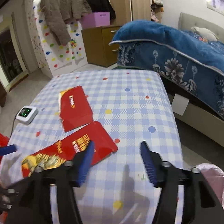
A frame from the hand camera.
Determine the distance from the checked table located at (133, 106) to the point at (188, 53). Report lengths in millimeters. 311 mm
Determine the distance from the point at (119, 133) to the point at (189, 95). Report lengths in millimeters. 421 mm
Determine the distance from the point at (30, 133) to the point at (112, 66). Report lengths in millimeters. 1395 mm
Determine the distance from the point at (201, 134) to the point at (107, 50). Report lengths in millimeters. 1387 mm
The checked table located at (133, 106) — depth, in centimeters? 23.9 cm
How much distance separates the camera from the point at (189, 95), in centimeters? 39.7 cm
